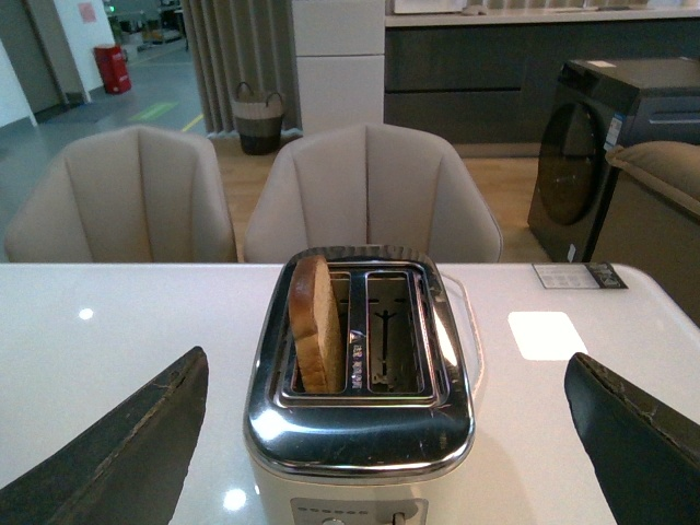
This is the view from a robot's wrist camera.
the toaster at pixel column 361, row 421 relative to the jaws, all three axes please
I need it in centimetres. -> Left: 0.1 cm, down: 14.7 cm and forward: 10.9 cm.
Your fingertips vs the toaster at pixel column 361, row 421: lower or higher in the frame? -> Higher.
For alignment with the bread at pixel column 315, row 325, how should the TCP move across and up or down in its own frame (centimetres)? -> Left: 3.3 cm and down: 12.0 cm.
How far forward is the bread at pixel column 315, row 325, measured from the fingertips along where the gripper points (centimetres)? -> About 17.1 cm.
